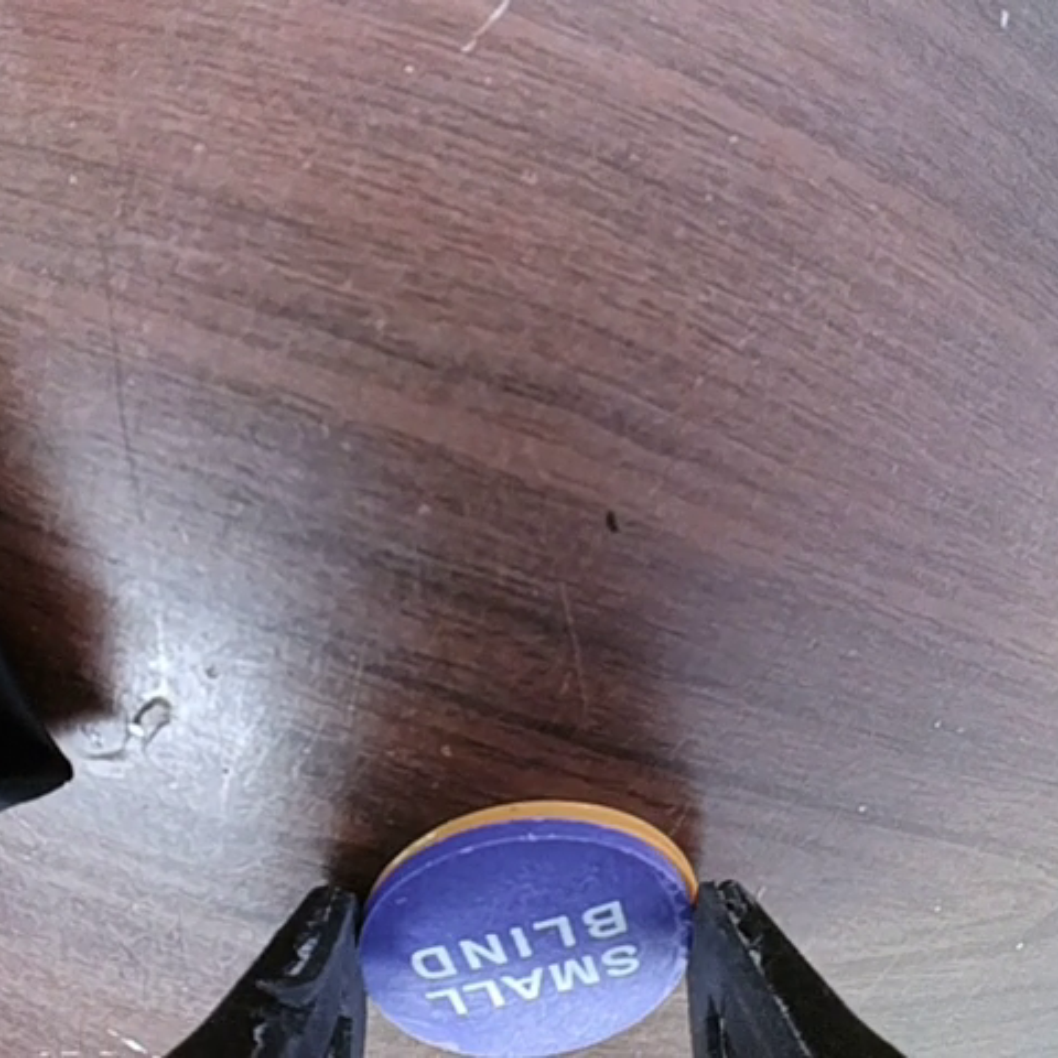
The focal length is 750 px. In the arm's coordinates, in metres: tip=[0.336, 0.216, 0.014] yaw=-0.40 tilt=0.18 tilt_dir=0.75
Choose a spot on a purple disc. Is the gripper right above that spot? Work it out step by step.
Purple disc: at (527, 937)
Going straight down, the gripper lands at: (526, 926)
Error right in the picture ≈ 0.000 m
Error up in the picture ≈ 0.002 m
Picture right, in the arm's axes = (cos(yaw), sin(yaw)) = (cos(-0.40), sin(-0.40)) = (0.921, -0.389)
Picture up, in the arm's axes = (-sin(yaw), cos(yaw)) = (0.389, 0.921)
Move = error right * picture right + error up * picture up = 0.000 * (0.921, -0.389) + 0.002 * (0.389, 0.921) = (0.001, 0.002) m
Target = tip + move = (0.336, 0.216) + (0.001, 0.002) = (0.337, 0.218) m
Distance to move = sqrt(0.001^2 + 0.002^2) = 0.002 m
Lined up (within 0.02 m)? 0.002 < 0.02, so yes
